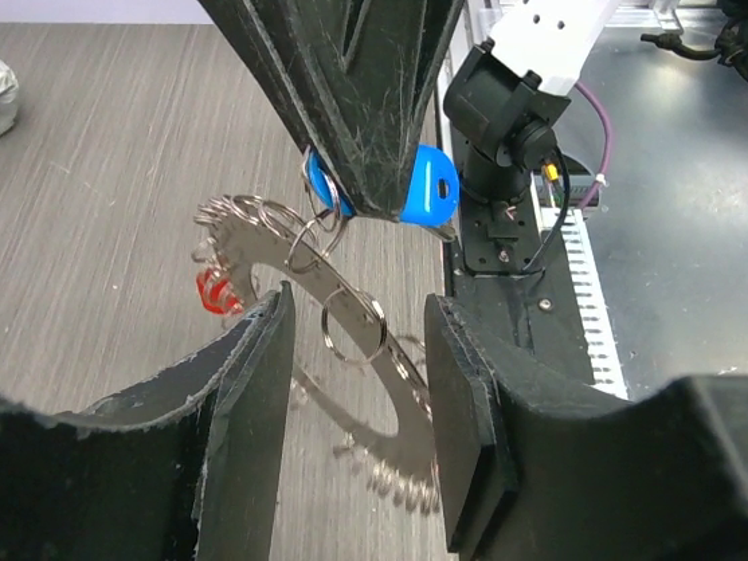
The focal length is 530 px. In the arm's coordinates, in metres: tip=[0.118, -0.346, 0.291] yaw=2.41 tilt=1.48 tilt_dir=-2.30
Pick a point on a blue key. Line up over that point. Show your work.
Blue key: at (434, 185)
Going straight down, the gripper lands at: (378, 483)
Error right in the image ~ 0.020 m
Error up in the image ~ 0.022 m
Image right, in the arm's axes = (cos(yaw), sin(yaw)) = (cos(2.41), sin(2.41)) = (-0.744, 0.668)
Image up, in the arm's axes = (-sin(yaw), cos(yaw)) = (-0.668, -0.744)
Move = error right * image right + error up * image up = 0.020 * (-0.744, 0.668) + 0.022 * (-0.668, -0.744) = (-0.030, -0.003) m
Goal = tip + move = (0.118, -0.346) + (-0.030, -0.003) = (0.088, -0.349) m
Distance to move = sqrt((-0.030)**2 + (-0.003)**2) = 0.030 m
Lined up before moving (within 0.02 m)? 0.030 >= 0.02, so no
